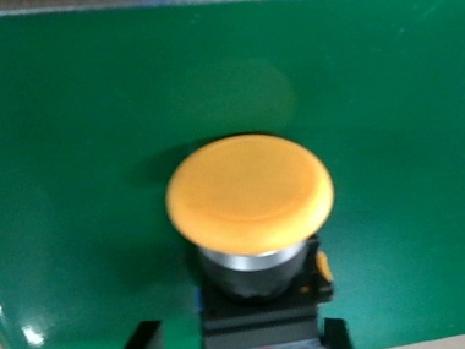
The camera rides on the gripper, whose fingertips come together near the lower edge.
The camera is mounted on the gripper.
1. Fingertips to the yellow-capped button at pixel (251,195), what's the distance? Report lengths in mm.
73
